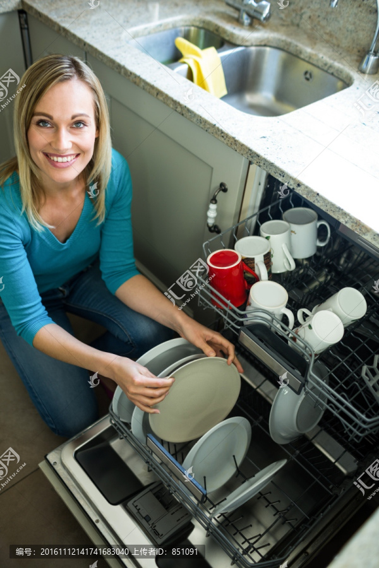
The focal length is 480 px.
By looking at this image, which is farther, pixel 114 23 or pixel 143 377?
pixel 114 23

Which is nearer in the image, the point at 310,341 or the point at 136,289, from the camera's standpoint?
the point at 310,341

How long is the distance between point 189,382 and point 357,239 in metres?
0.47

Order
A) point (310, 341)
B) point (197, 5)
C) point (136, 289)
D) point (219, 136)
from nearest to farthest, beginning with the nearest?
point (310, 341) → point (219, 136) → point (136, 289) → point (197, 5)

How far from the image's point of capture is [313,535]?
0.88 metres

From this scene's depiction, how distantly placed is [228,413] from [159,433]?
6.8 inches

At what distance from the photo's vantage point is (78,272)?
1.40 meters

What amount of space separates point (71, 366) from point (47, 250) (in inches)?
12.3

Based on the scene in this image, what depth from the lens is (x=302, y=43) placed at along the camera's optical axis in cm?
145

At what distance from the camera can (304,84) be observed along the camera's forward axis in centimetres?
148

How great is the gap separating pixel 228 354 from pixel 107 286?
45 cm

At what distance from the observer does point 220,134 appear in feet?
3.57

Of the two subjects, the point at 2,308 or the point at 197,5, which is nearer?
the point at 2,308

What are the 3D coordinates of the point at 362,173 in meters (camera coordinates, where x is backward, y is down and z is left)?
(-1.01, -0.23, -0.36)

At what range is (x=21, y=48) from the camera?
1624 millimetres

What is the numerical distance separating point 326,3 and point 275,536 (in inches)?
56.8

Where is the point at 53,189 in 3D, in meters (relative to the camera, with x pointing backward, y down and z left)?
(-1.16, -0.23, 0.33)

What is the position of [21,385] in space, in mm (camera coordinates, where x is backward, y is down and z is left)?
(-1501, 316, 520)

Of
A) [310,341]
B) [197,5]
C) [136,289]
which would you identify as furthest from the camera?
[197,5]

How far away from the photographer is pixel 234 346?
115cm

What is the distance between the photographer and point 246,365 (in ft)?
3.94

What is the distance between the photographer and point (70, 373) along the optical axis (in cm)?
127

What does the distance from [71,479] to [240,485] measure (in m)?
0.35
